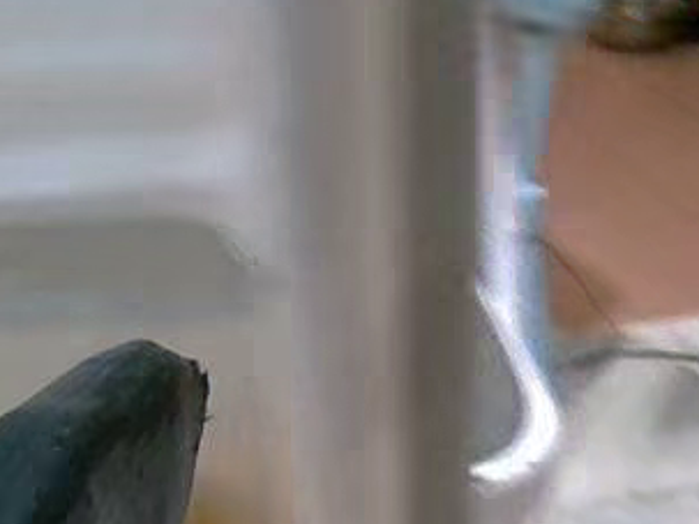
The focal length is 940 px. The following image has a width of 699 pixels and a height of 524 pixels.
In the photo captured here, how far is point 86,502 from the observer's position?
0.071 m

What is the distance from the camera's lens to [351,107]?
19.8 cm

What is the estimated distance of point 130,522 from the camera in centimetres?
8.1

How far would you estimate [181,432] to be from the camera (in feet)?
0.317

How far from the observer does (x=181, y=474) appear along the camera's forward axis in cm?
9.8

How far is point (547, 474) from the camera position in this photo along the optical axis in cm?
46.3
